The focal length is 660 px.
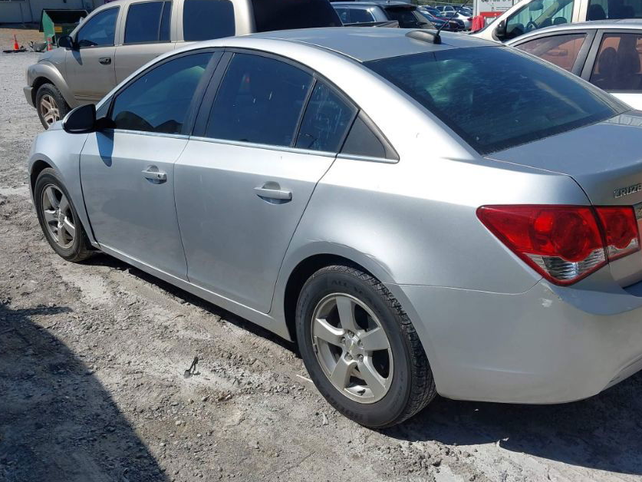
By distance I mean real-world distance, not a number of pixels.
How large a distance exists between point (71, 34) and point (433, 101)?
24.7 feet

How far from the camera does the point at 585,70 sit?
525 cm

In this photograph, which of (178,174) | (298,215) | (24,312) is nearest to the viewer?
(298,215)

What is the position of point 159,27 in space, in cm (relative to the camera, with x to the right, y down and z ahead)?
(-188, -250, 776)

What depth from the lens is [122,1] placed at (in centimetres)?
814

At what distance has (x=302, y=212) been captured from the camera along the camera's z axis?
9.51ft

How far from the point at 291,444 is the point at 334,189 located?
112cm

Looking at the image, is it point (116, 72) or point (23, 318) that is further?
point (116, 72)

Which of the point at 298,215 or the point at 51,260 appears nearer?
the point at 298,215

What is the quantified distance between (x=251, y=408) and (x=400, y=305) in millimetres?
1017

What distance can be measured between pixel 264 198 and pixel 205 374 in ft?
3.39

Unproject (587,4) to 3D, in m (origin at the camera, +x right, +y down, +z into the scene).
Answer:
(3.08, -2.72, 7.42)

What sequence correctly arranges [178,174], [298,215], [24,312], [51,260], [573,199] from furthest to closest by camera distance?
[51,260]
[24,312]
[178,174]
[298,215]
[573,199]

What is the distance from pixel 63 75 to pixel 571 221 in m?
8.25

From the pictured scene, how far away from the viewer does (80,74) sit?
876 centimetres

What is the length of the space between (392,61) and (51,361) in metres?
2.38

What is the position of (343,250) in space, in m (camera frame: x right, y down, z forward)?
(0.09, 0.04, 2.71)

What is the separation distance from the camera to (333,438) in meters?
2.95

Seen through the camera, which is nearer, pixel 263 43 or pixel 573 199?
pixel 573 199

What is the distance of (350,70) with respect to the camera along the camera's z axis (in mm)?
2935

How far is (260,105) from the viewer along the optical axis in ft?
10.8

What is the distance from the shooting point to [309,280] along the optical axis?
9.68 ft

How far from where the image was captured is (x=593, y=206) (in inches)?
89.0
